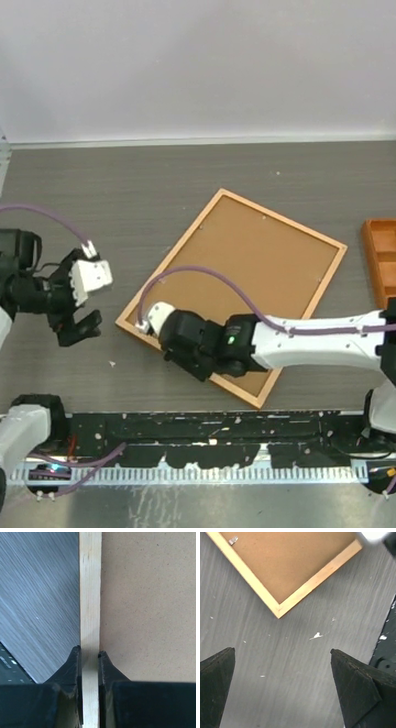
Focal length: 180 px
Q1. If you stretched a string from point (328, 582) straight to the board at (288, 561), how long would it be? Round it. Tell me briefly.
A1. About 7 cm, straight-line.

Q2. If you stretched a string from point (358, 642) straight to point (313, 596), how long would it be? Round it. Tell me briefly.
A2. About 11 cm, straight-line.

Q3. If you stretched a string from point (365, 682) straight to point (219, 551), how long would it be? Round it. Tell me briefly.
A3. About 31 cm, straight-line.

